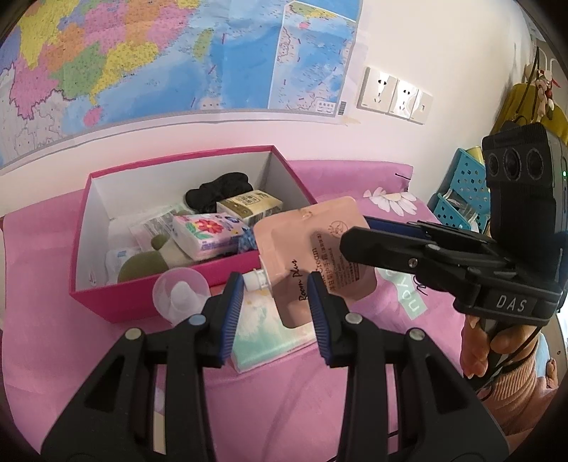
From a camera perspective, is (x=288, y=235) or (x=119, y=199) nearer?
(x=288, y=235)

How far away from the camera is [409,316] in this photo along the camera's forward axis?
260 mm

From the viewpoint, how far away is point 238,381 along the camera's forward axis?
18.2 centimetres

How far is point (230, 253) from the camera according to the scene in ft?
0.685

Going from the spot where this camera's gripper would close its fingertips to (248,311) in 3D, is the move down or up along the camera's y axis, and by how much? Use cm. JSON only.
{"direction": "down", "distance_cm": 4.6}

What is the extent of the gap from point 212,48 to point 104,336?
388mm

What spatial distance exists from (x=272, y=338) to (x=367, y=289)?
0.320 ft

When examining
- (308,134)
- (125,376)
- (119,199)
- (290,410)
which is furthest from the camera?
(308,134)

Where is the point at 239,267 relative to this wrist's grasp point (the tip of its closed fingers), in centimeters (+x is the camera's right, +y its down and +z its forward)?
(-3.3, 0.6, 6.8)

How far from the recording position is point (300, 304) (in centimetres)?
12.8

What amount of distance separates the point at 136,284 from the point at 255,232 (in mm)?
115

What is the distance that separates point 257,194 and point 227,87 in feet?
0.537

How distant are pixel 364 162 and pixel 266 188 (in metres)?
0.244

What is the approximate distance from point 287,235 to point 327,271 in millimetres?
33

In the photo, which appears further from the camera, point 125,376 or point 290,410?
point 290,410

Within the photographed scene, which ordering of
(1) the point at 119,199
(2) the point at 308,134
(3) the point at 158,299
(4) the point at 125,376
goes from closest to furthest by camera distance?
1. (4) the point at 125,376
2. (3) the point at 158,299
3. (1) the point at 119,199
4. (2) the point at 308,134

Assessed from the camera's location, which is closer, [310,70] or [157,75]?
[157,75]

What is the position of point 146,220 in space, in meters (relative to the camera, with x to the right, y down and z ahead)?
(-0.192, -0.005, 0.285)

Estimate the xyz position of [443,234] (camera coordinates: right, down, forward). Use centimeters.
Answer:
(12.0, 0.8, 12.2)

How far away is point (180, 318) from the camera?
0.132m

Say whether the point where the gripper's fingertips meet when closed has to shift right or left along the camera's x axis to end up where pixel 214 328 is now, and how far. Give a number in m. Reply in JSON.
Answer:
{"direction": "left", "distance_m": 0.023}

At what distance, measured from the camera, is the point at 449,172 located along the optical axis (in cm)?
65.0

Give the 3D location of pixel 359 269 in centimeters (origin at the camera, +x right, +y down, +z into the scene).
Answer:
(5.3, 2.9, 12.9)

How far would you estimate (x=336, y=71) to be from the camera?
0.955 ft

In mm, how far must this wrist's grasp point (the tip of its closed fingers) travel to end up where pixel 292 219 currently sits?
39

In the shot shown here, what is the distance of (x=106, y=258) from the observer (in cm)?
23.2

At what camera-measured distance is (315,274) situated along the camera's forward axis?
0.112 m
